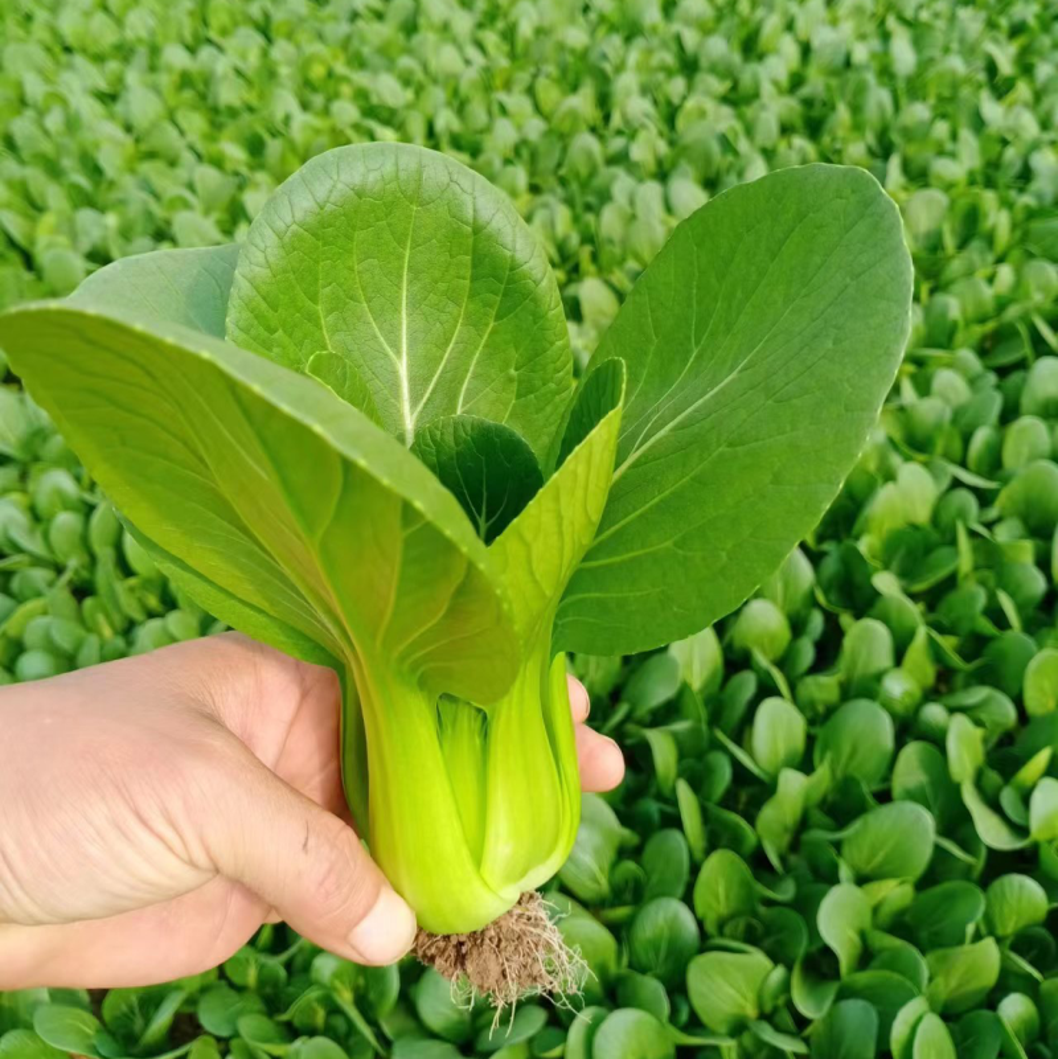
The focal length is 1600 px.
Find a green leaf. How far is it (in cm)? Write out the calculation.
Pixel: (741, 399)
Opposite edges: (622, 649), (848, 169)
Size in the image = sqrt((848 - 622)^2 + (649 - 169)^2) = 531 px
Real size: about 10.8 cm
Distance = focal length * real size / size in the image = 1600 * 10.8 / 531 = 32.5 cm
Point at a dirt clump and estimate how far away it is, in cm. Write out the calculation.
Pixel: (507, 957)
Opposite edges: (415, 955), (582, 959)
Size in the image = sqrt((582 - 415)^2 + (959 - 955)^2) = 167 px
Real size: about 4.0 cm
Distance = focal length * real size / size in the image = 1600 * 4.0 / 167 = 38.3 cm
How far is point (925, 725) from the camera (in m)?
0.458
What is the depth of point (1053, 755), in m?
0.444
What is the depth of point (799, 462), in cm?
31.5
